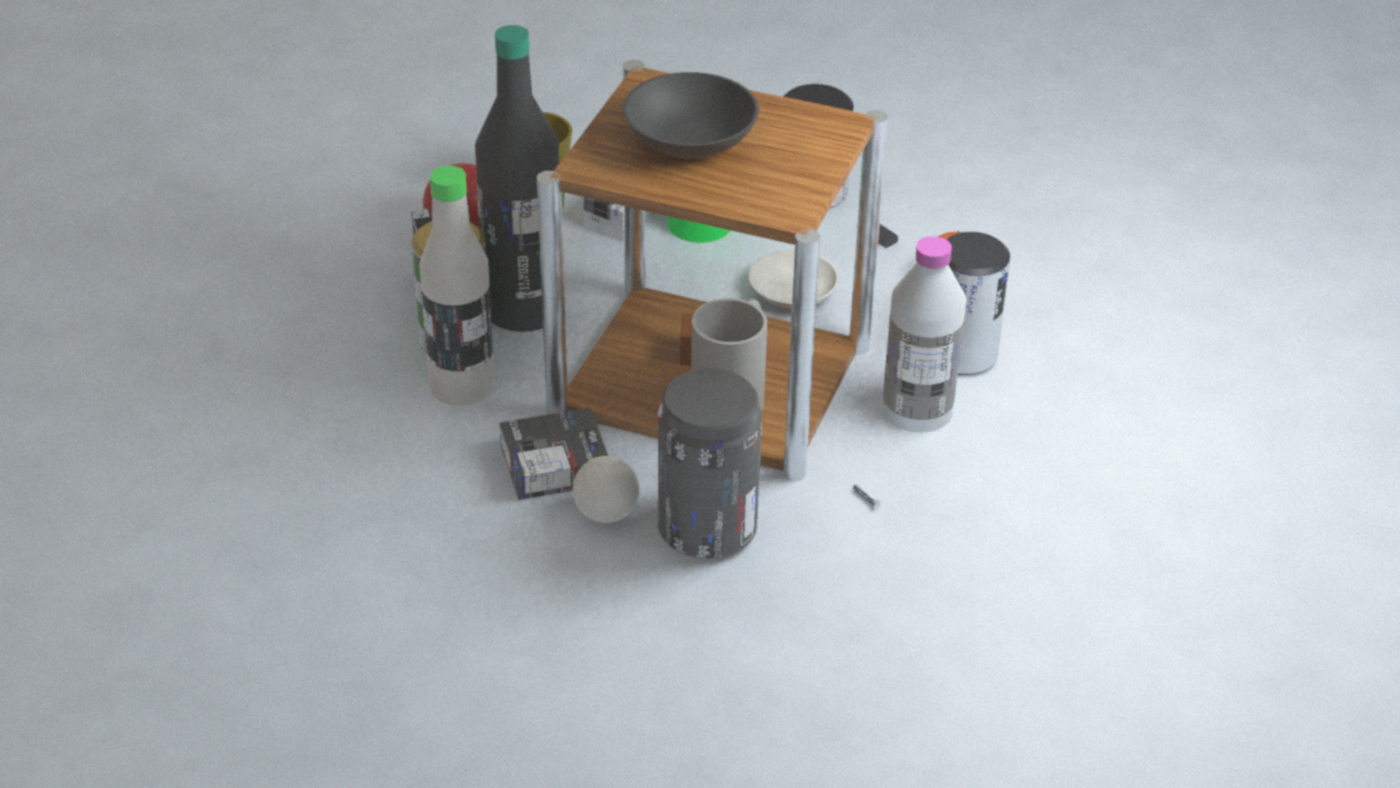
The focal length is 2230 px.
line length the surface at (126, 515) to the bottle seen at (924, 342)	0.70m
line length the bowl seen at (691, 113) to the ball seen at (606, 489)	0.33m
line length the surface at (337, 519) to the surface at (581, 461)	0.21m
